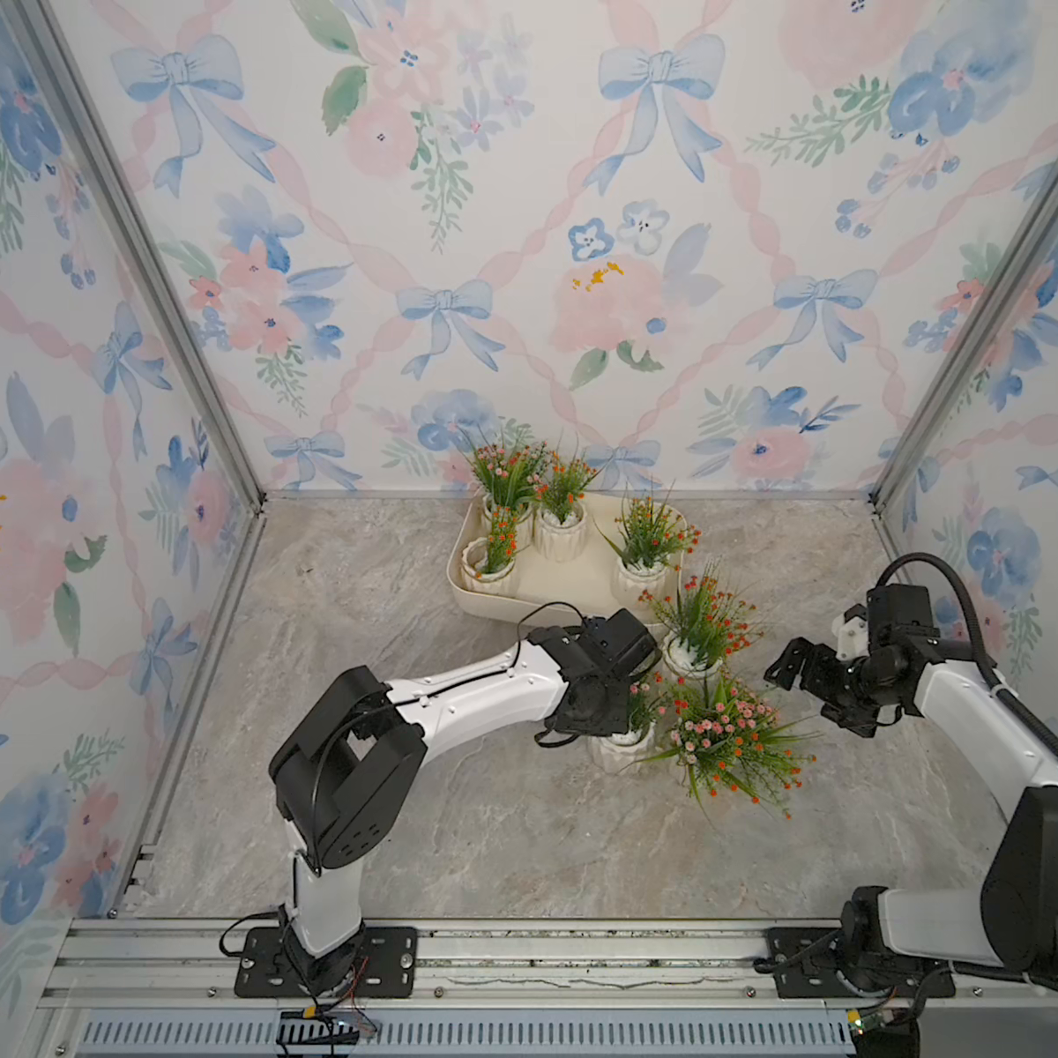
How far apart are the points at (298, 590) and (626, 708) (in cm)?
60.4
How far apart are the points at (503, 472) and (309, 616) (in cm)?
39.2
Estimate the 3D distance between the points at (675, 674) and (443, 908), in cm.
42.5
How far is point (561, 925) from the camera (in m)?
0.795
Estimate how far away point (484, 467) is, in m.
1.066
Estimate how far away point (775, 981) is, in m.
0.746
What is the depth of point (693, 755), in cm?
77.5
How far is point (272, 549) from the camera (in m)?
1.156
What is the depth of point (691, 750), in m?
0.766
